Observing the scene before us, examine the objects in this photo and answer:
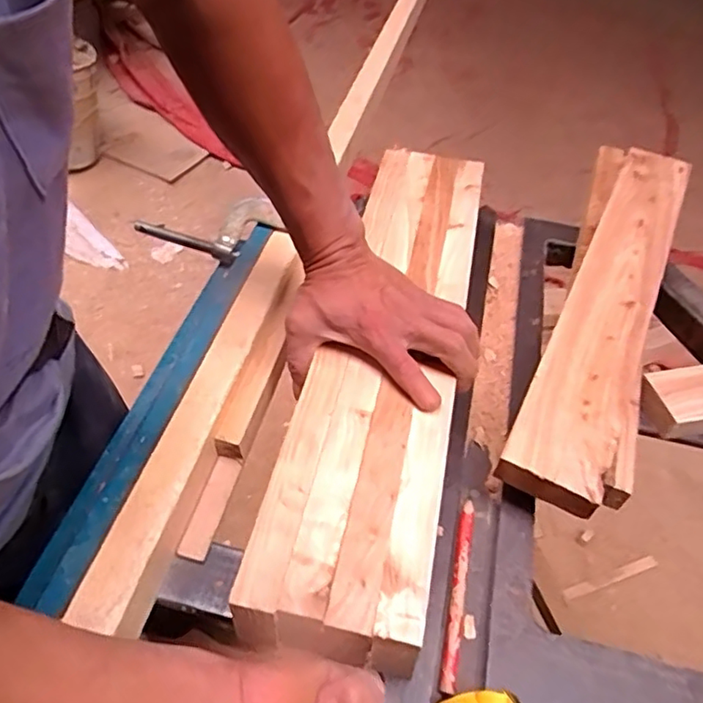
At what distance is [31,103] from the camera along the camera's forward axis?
263mm

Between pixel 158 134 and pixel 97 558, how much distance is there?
215.4cm

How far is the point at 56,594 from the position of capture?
0.364 meters

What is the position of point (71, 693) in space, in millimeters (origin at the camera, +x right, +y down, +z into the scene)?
(-133, 163, 278)

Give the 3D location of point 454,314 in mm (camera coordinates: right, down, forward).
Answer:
(83, -30, 472)

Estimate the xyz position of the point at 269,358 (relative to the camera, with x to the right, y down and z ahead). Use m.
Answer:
(-0.073, 0.006, 0.521)

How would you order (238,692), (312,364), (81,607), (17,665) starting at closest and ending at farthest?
(17,665)
(238,692)
(81,607)
(312,364)

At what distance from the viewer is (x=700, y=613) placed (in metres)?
1.220

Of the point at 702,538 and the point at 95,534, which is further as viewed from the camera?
the point at 702,538

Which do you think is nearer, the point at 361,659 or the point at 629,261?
the point at 361,659

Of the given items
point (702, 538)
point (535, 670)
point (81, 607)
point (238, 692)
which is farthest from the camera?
point (702, 538)

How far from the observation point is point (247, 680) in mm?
317

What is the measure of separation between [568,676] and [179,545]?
0.941ft

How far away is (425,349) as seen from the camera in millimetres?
451

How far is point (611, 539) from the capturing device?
127.5 cm

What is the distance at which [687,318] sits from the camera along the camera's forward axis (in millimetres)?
668

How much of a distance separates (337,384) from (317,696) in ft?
0.688

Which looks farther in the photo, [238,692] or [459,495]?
[459,495]

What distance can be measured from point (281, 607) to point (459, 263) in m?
0.350

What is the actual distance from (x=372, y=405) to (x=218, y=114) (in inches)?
9.38

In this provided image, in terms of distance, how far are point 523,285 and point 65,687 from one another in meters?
0.563

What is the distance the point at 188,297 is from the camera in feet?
6.337

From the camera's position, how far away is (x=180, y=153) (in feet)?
7.370
